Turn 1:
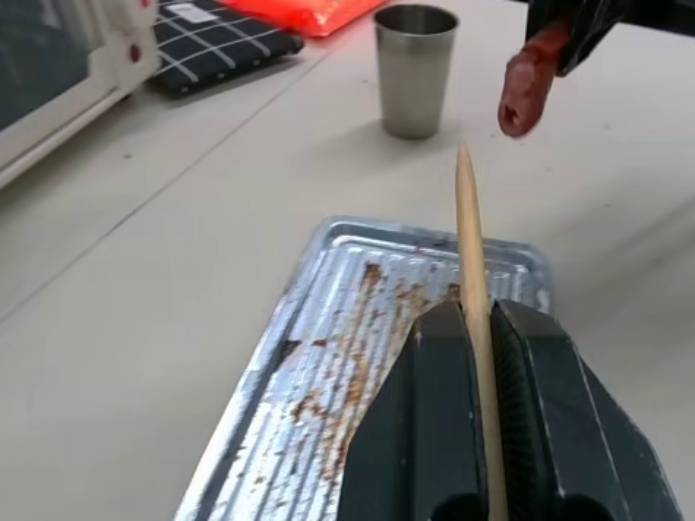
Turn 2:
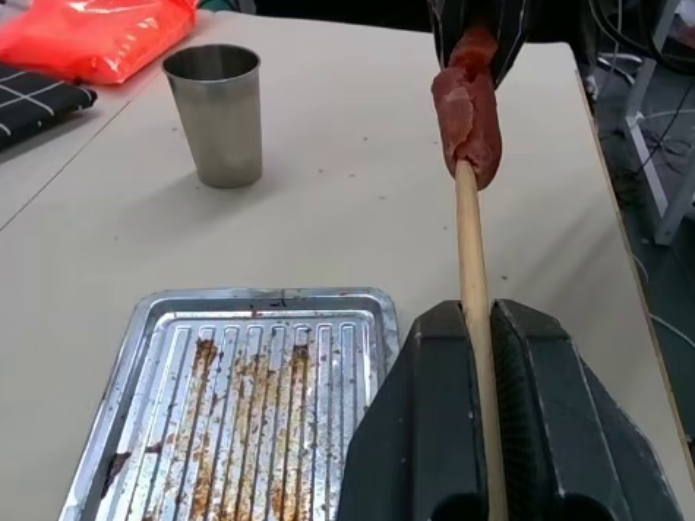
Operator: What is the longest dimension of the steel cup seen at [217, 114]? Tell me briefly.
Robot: I'd put the steel cup seen at [217, 114] at 3.9 inches.
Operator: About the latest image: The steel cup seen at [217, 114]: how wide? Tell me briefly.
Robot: Best guess: 2.0 inches.
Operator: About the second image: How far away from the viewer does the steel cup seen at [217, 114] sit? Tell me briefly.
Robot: The camera is 15.0 inches from the steel cup seen at [217, 114].
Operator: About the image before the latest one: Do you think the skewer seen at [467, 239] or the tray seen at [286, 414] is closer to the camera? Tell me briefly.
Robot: The skewer is nearer.
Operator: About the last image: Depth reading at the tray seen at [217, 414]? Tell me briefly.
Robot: The camera is 10.4 inches from the tray seen at [217, 414].
